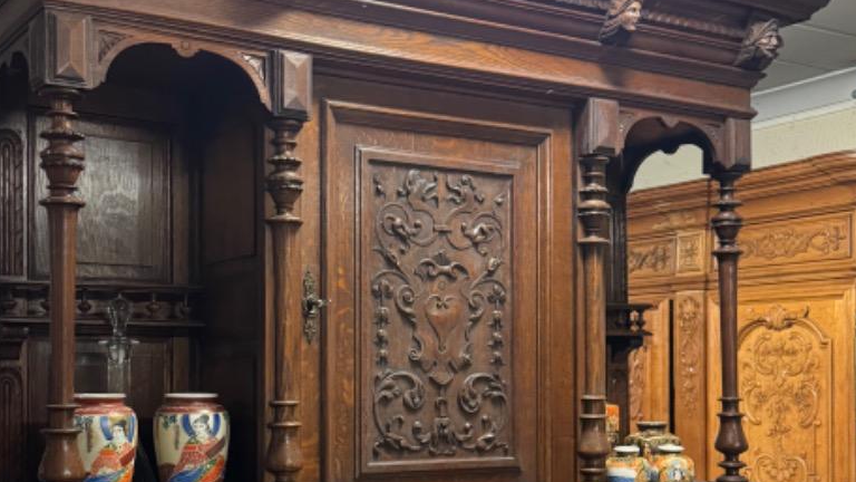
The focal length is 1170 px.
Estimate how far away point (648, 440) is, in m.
2.344
